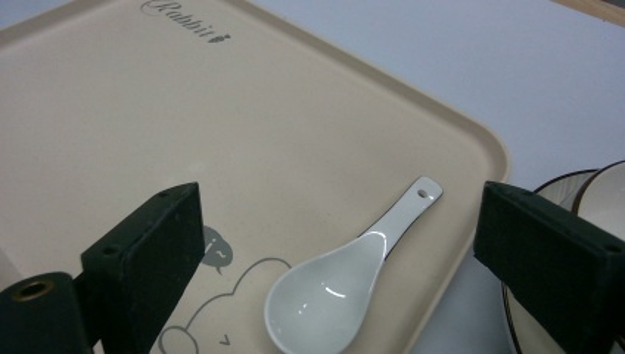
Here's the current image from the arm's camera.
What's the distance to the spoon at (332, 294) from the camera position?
16.4 centimetres
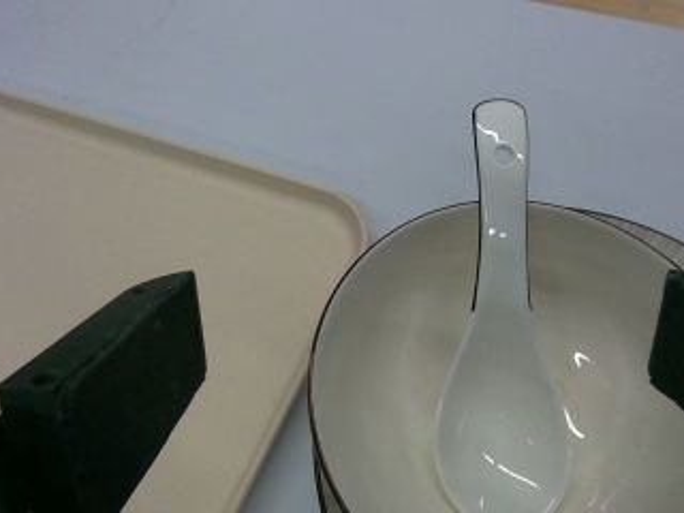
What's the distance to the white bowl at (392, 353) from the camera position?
15.1 centimetres
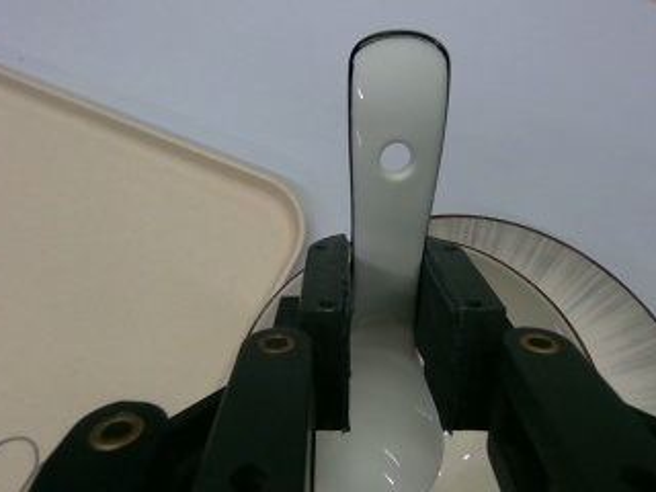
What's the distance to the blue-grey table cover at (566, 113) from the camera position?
25.3 centimetres
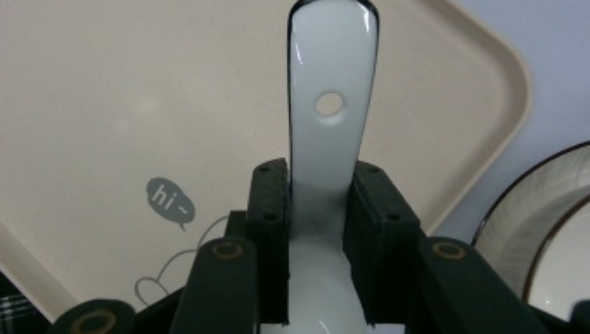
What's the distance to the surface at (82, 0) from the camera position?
21.7 centimetres
